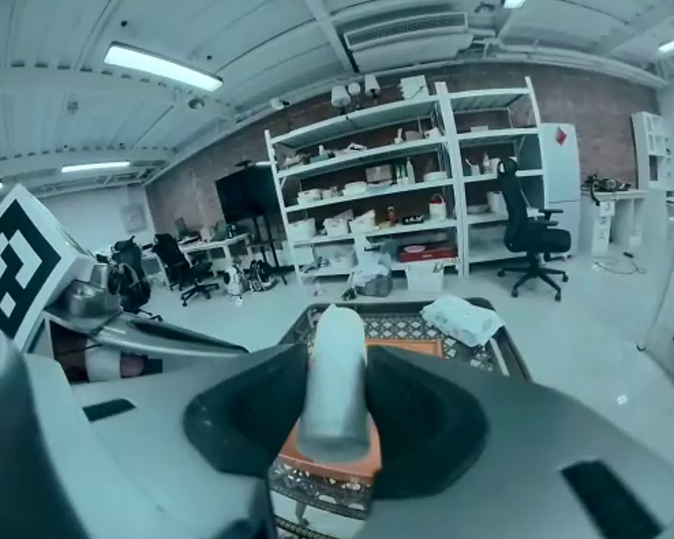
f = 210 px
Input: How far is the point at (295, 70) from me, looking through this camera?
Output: The camera's distance to the point at (295, 70) comes out to 1.94 m.
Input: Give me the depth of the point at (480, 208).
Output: The distance between the lens and the point at (480, 208) is 1.91 m.
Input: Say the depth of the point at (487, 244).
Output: The point at (487, 244) has a depth from the camera of 2.19 m.
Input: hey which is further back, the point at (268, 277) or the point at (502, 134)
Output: Given the point at (268, 277) and the point at (502, 134), the farther one from the lens is the point at (268, 277).
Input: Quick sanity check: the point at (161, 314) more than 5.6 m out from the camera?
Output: no
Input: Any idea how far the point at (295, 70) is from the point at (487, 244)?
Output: A straight line from the point at (295, 70) to the point at (487, 244) would be 3.36 m long.
